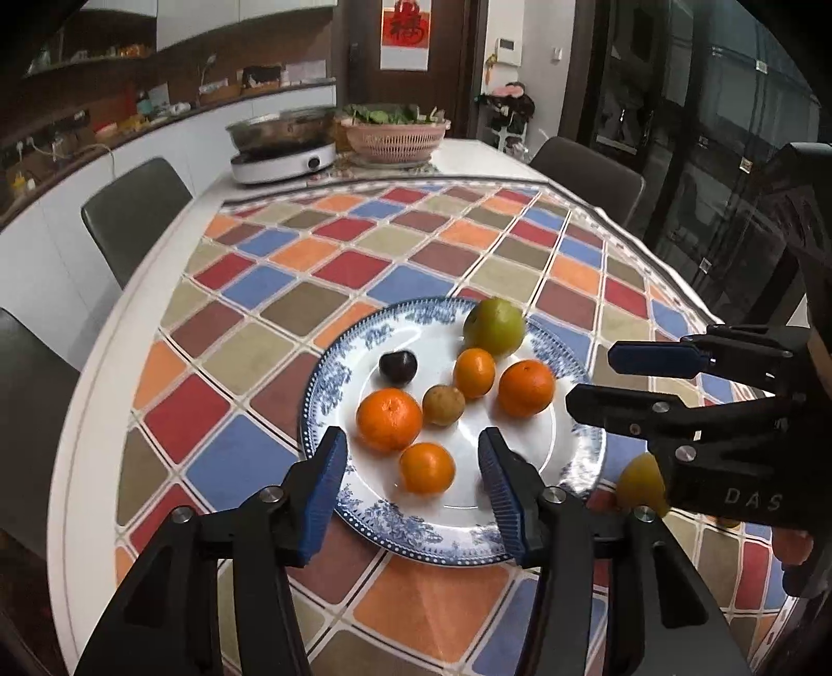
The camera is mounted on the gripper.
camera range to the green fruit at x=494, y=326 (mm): 226
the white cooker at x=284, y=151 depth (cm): 53
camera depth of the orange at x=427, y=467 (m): 0.16
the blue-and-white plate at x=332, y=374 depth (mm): 229
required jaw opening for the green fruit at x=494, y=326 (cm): 5
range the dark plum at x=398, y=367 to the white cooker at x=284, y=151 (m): 0.59
